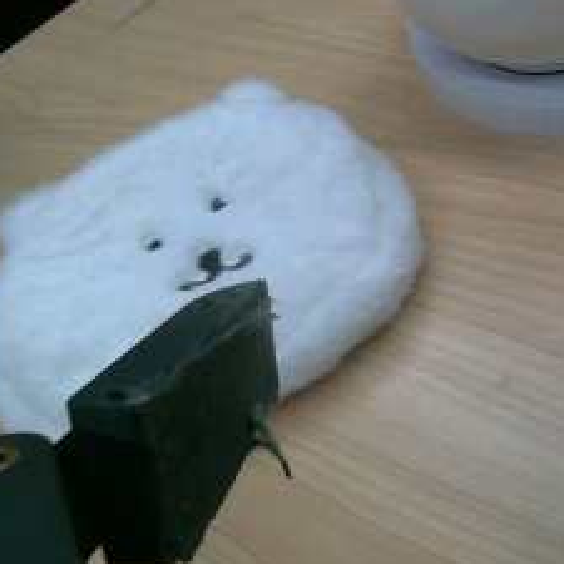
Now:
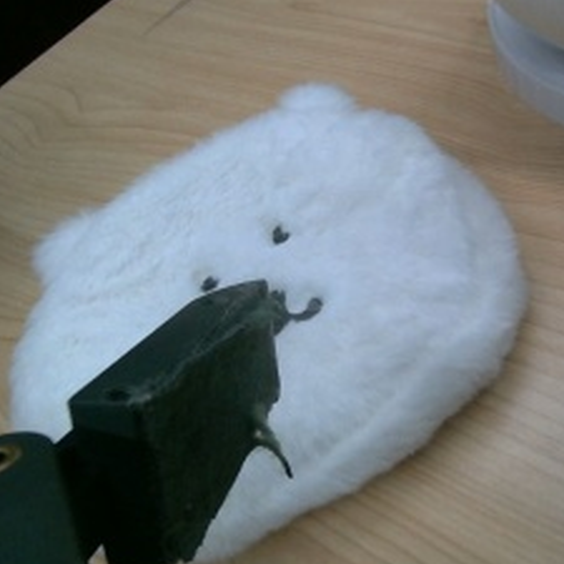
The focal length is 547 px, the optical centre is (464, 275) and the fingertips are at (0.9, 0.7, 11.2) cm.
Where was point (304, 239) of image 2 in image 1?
[237, 206]
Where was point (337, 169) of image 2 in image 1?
[266, 148]
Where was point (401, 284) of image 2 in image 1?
[316, 238]
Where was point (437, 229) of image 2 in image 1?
[347, 195]
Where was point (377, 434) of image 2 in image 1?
[291, 354]
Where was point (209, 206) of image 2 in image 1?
[156, 181]
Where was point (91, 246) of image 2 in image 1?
[49, 214]
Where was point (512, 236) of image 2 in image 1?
[412, 203]
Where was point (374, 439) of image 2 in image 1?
[289, 359]
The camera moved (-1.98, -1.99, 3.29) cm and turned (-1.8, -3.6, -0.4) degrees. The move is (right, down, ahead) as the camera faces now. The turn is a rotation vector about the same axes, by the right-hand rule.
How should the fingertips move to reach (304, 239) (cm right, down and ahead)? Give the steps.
Match in image 1: (237, 206)
Lens distortion: small
Without the rotation = (237, 206) rotated by (1.8, 3.6, 0.4) degrees = (276, 189)
Shift in y = 189 - 239 = -50 px
Pixels from centre = 189 - 275 = -86 px
Depth = (focal length * move down - pixels from centre * move ahead) / shift = (547 * (-1.99) - (-86) * 3.29) / (-50) = (-1088.53 - (-282.94)) / (-50) = -805.59 / (-50) = 16.1 cm
Right of the camera = (x - centre x) * depth / focal length = (304 - 464) * 16.1 / 547 = -4.7 cm
Down from the camera = (y - centre y) * depth / focal length = (239 - 275) * 16.1 / 547 = -1.1 cm
From the fingertips = (right, down, depth) - fingertips = (-4.7, -1.1, 16.1) - (0.9, 0.7, 11.2) = (-5.6, -1.8, 4.9) cm
Between the fingers? no
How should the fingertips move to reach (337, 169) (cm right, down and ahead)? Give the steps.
Match in image 1: (266, 148)
Lens distortion: small
Without the rotation = (266, 148) rotated by (1.8, 3.6, 0.4) degrees = (304, 131)
Shift in y = 131 - 169 = -38 px
Pixels from centre = 131 - 275 = -144 px
Depth = (focal length * move down - pixels from centre * move ahead) / shift = (547 * (-1.99) - (-144) * 3.29) / (-38) = (-1088.53 - (-473.76)) / (-38) = -614.77 / (-38) = 16.2 cm
Right of the camera = (x - centre x) * depth / focal length = (337 - 464) * 16.2 / 547 = -3.8 cm
Down from the camera = (y - centre y) * depth / focal length = (169 - 275) * 16.2 / 547 = -3.1 cm
From the fingertips = (right, down, depth) - fingertips = (-3.8, -3.1, 16.2) - (0.9, 0.7, 11.2) = (-4.7, -3.8, 5.0) cm
Between the fingers? no
